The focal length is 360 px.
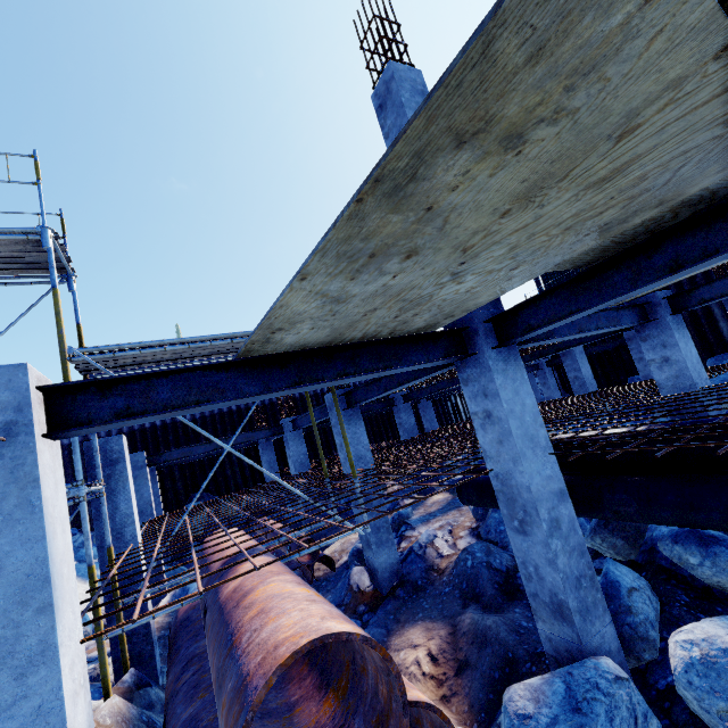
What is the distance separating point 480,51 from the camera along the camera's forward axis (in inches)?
39.8

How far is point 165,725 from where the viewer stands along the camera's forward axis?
4395 millimetres

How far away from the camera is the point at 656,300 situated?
7.14m

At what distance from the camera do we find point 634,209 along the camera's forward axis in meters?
2.41

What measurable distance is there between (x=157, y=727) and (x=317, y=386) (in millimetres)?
4885

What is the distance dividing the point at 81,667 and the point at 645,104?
461 cm

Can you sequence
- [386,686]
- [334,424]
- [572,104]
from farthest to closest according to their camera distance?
[334,424]
[386,686]
[572,104]

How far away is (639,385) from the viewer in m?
10.9

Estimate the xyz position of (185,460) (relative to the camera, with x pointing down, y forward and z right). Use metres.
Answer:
(4.28, 16.22, -7.93)

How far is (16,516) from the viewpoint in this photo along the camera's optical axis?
2.35 meters

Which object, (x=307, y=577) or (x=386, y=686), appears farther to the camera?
(x=307, y=577)

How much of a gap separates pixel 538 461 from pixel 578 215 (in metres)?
3.21

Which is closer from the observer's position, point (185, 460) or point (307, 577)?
point (307, 577)

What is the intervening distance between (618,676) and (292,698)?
341 cm

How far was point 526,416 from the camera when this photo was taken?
4625 mm

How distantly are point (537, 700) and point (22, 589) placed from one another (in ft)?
15.5

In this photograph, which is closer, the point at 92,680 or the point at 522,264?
the point at 522,264

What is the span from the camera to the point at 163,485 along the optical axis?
19.4 meters

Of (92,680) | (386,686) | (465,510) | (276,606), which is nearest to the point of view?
(386,686)

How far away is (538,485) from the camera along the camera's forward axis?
441 cm

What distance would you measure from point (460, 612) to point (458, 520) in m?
3.92

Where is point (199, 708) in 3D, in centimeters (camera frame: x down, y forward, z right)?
(380, 402, -182)

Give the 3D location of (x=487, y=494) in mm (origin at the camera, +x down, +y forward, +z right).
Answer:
(2773, 7750, 2628)
